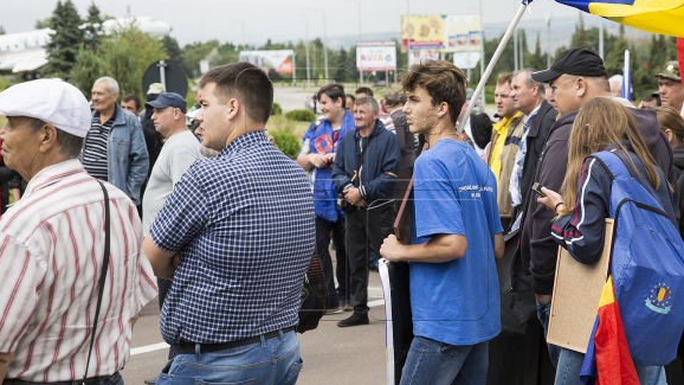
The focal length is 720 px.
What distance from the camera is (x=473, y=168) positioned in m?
3.09

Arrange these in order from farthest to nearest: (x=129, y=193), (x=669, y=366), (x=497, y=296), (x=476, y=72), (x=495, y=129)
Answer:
(x=476, y=72) → (x=129, y=193) → (x=495, y=129) → (x=669, y=366) → (x=497, y=296)

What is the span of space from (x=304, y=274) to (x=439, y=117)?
37.2 inches

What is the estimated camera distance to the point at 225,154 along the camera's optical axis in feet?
8.38

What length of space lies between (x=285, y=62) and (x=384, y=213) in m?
0.98

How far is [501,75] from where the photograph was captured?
20.2 feet

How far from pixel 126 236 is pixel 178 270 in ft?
0.69

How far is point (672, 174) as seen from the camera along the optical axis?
367 cm

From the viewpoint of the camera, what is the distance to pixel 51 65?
184 feet

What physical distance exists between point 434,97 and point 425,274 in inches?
30.1

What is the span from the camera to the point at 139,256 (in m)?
2.47

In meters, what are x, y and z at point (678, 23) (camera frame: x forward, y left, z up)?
(3.41, -1.61, 0.81)

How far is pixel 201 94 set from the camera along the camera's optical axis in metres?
2.66

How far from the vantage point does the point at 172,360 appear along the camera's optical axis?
251cm

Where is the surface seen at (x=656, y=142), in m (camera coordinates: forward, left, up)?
(3.48, -1.53, 0.24)

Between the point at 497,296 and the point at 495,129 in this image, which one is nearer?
the point at 497,296

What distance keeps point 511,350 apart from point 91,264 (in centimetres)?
226

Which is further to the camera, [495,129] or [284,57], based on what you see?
[495,129]

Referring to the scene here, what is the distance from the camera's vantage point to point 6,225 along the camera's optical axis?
6.89 feet

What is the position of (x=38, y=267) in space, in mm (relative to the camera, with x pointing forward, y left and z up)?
(2085, 863, -212)

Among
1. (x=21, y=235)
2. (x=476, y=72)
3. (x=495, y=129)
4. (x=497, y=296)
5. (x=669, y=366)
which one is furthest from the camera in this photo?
(x=476, y=72)

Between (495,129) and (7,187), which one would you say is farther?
(7,187)

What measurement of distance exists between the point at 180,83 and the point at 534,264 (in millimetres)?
7674
